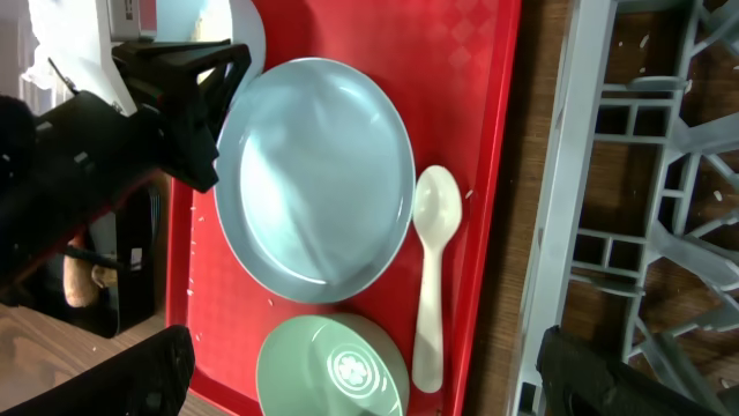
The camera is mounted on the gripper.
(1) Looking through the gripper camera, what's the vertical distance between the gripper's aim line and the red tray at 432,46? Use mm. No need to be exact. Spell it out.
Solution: Up sixty-five millimetres
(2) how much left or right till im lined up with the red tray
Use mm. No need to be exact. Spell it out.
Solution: Right forty-four millimetres
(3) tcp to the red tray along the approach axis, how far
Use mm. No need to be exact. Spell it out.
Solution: Two hundred three millimetres
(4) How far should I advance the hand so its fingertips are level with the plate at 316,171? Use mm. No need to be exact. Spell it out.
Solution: Two hundred eleven millimetres
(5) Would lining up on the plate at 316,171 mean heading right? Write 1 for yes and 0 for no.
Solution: 0
